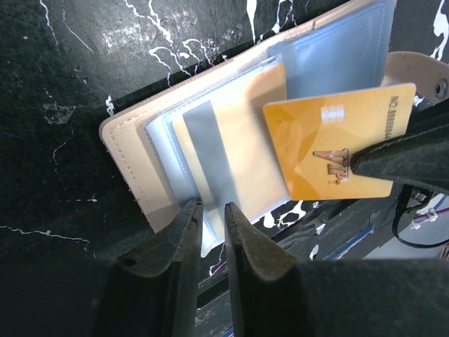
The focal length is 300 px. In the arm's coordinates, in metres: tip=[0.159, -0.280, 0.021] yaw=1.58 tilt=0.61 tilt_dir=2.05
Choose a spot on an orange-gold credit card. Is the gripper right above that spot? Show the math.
Orange-gold credit card: pixel (335, 147)
Where the gripper would land: (209, 204)
Error right in the picture ~ 0.052 m
Error up in the picture ~ 0.030 m
Picture right, in the arm's axes = (cos(yaw), sin(yaw)) = (cos(1.58), sin(1.58)) = (-0.009, 1.000)
Picture up, in the arm's axes = (-sin(yaw), cos(yaw)) = (-1.000, -0.009)
Move = error right * picture right + error up * picture up = 0.052 * (-0.009, 1.000) + 0.030 * (-1.000, -0.009) = (-0.030, 0.052) m
New position = tip + move = (0.159, -0.280) + (-0.030, 0.052) = (0.129, -0.228) m
Length of the move = sqrt((-0.030)**2 + 0.052**2) = 0.060 m
Lined up (within 0.02 m)? 0.060 >= 0.02, so no
